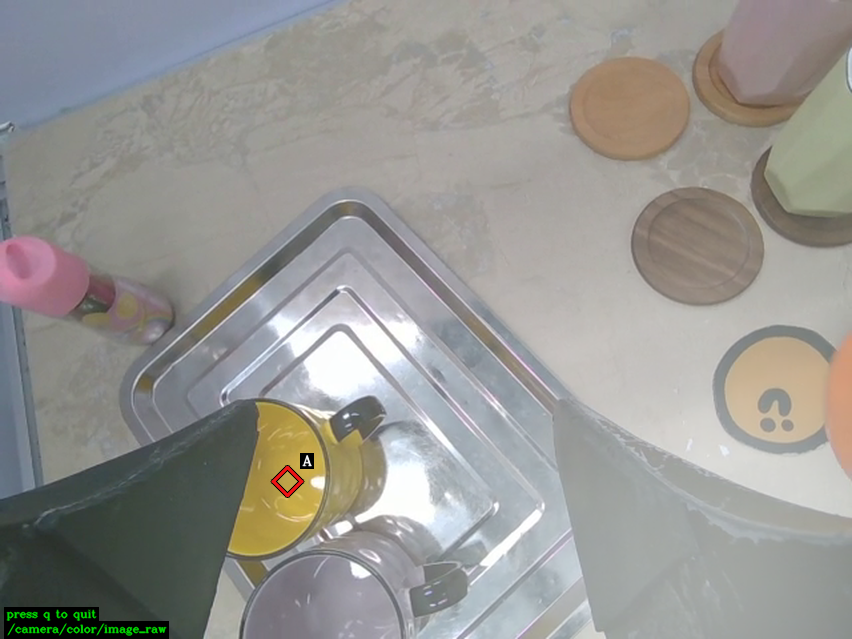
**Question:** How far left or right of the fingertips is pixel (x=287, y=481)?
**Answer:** 0.095 metres left

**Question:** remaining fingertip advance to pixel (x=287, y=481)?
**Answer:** 0.084 metres

